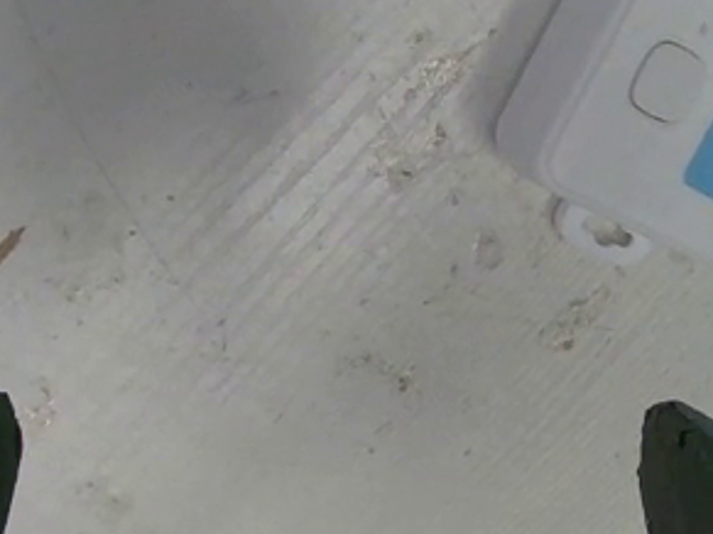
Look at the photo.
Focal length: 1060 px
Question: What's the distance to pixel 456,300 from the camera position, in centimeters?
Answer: 26.3 centimeters

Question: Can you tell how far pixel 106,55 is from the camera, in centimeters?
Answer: 22.3 centimeters

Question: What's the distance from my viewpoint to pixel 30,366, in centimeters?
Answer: 24.3 centimeters

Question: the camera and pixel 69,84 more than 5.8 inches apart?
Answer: Yes

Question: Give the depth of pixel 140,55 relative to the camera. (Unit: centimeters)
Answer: 22.4 centimeters

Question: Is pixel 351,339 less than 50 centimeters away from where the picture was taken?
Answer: Yes

